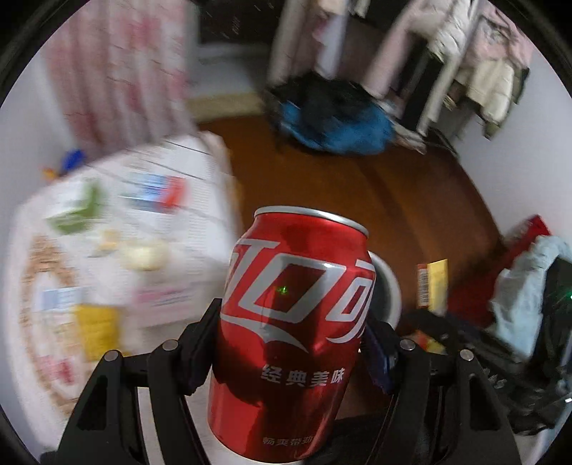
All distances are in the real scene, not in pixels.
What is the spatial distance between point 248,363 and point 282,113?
1.02m

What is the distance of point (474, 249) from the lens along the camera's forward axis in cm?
104.2

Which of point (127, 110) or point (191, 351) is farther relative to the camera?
point (127, 110)

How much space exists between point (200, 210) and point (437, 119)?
1.98m

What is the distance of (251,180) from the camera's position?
891 mm

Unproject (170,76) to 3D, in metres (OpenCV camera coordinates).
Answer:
(-0.473, -0.666, 0.593)

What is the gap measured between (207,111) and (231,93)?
0.27m

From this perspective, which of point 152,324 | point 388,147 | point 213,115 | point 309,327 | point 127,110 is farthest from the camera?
point 388,147

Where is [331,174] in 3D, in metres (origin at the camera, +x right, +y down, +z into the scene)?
(0.208, -0.321, 0.997)

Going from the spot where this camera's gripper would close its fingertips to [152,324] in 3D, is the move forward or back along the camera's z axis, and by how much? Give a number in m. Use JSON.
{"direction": "forward", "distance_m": 0.090}

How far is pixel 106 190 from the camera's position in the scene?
0.28 metres

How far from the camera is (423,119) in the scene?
0.80 meters

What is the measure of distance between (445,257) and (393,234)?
0.38 m

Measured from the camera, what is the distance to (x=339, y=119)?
33.28 inches

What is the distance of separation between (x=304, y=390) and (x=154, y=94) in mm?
1034

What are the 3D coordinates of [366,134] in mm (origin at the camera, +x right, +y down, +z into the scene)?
(380, -522, 922)

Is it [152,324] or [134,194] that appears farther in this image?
[134,194]

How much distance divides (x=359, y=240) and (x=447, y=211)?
1422mm

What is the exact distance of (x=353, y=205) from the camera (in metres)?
0.94

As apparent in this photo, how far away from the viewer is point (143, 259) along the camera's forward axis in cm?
25.1

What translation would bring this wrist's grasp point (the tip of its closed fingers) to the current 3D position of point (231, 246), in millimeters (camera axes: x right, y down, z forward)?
(-76, -28, 160)

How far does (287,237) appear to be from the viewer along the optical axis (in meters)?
0.08

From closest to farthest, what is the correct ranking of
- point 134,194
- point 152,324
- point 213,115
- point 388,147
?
point 152,324 < point 134,194 < point 213,115 < point 388,147

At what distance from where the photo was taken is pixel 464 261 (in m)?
0.97

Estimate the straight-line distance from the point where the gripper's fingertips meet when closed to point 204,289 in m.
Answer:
0.17

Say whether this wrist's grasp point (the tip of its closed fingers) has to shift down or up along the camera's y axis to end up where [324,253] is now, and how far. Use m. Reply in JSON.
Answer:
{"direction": "up", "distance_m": 0.031}

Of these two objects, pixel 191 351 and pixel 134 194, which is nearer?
pixel 191 351
